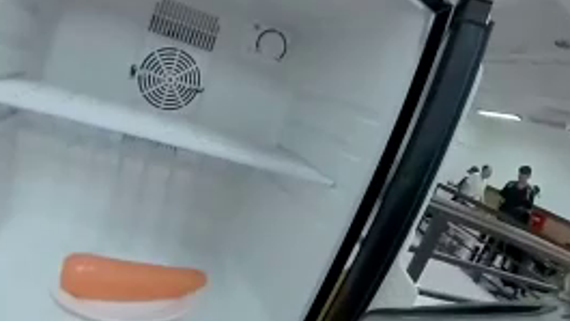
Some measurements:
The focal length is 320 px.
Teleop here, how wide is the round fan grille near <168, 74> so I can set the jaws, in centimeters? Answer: 8.3 cm.
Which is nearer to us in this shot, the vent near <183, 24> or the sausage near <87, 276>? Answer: The sausage.
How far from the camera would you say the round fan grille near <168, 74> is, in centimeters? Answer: 41.2 cm.
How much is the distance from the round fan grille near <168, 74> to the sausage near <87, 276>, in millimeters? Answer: 271 mm.
